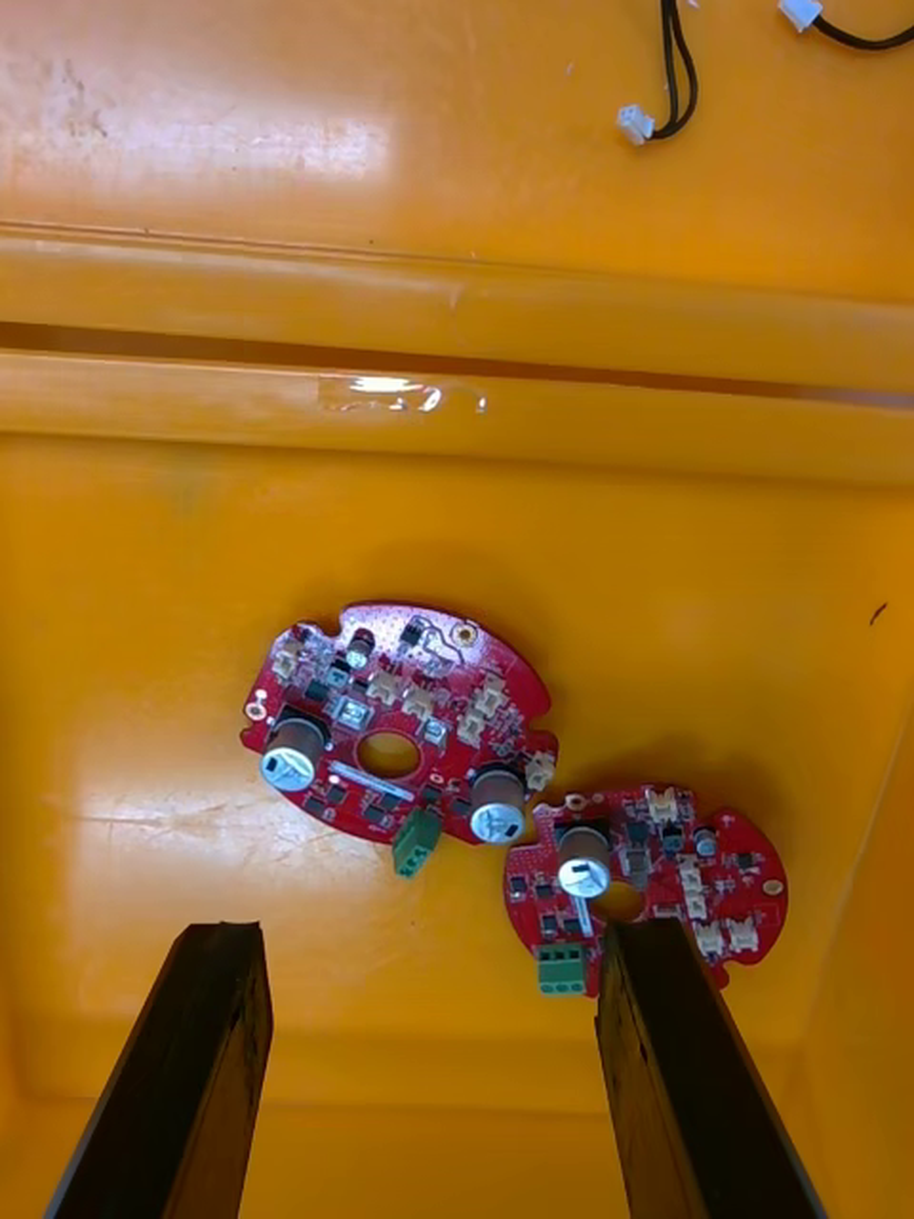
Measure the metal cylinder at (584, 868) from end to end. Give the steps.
Real span ≈ 2.1 cm
Endpoints: (584, 827), (584, 898)
Span in pixels = 898 − 827 = 71 px
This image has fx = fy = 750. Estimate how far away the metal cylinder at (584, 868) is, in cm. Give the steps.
Depth = focal length × real span / span in pixels = 750 × 2.1 / 71 = 22.2 cm
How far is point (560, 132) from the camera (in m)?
0.180
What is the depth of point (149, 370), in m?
0.136
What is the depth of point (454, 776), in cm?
23.2
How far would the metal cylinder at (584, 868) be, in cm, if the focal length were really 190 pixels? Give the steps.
Depth = focal length × real span / span in pixels = 190 × 2.1 / 71 = 5.6 cm
